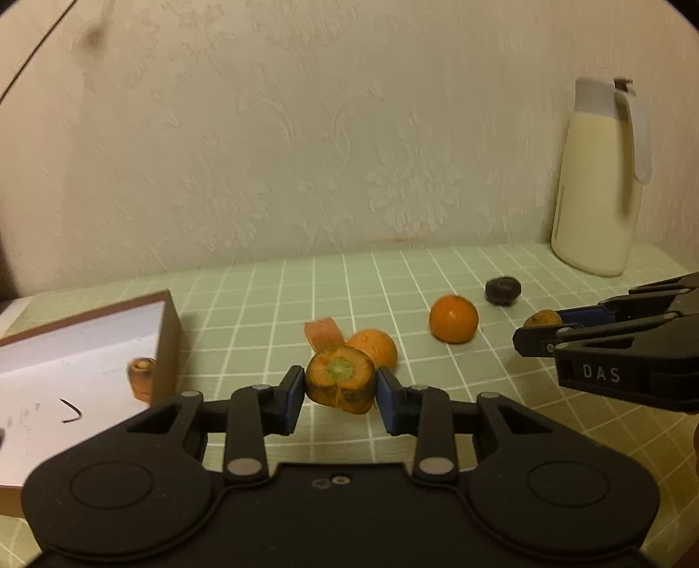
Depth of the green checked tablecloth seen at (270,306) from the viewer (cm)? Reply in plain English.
Looks like 34 centimeters.
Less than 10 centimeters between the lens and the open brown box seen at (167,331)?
no
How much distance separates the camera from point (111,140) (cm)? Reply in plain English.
The depth is 34 centimeters.
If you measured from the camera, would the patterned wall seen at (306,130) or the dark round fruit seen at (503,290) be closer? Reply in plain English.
That's the dark round fruit.
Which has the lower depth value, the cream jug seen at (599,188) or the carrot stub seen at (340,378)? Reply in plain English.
The carrot stub is closer to the camera.
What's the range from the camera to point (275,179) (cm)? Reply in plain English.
40 centimeters or so.
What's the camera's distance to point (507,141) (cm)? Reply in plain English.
Looks like 39 centimeters.
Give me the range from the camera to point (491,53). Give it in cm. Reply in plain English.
Roughly 32 centimeters.
